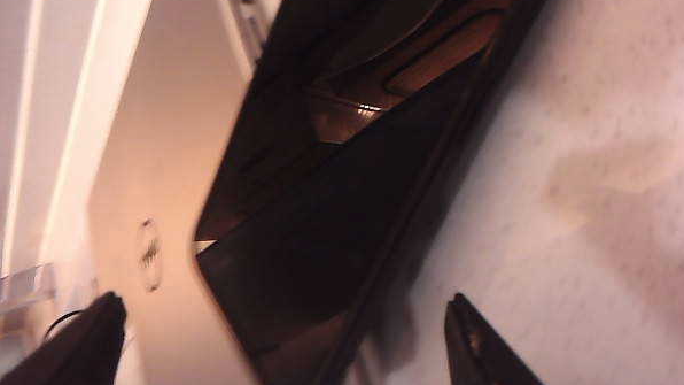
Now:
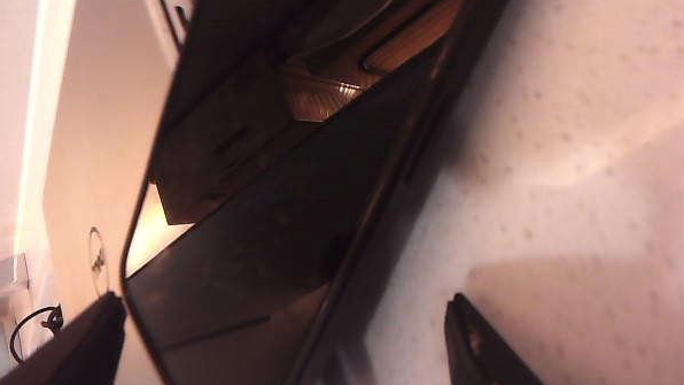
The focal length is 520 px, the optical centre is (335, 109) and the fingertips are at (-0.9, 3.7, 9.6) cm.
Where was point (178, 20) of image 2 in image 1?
[251, 29]
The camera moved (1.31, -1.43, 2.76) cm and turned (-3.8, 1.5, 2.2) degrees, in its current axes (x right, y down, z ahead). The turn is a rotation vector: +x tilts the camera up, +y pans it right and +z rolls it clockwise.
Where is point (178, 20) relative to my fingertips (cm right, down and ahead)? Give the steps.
Same point in image 1: (251, 29)
Lens distortion: small
With the camera's turn undone = (251, 29) rotated by (3.8, -1.5, -2.2) degrees = (232, -4)
Parallax in x = 232 - 178 = 54 px
Pixels from centre = 232 - 335 = -103 px
Depth = (focal length * move right - pixels from centre * move ahead) / parallax = (520 * 1.31 - (-103) * 2.76) / 54 = (681.2 - (-284.28)) / 54 = 965.48 / 54 = 17.9 cm
Right of the camera = (x - centre x) * depth / focal length = (178 - 335) * 17.9 / 520 = -5.4 cm
Down from the camera = (y - centre y) * depth / focal length = (20 - 109) * 17.9 / 520 = -3.1 cm
Offset = (right, down, depth) - fingertips = (-5.4, -3.1, 17.9) - (-0.9, 3.7, 9.6) = (-4.5, -6.8, 8.3) cm
Is that point where the fingertips would close? no
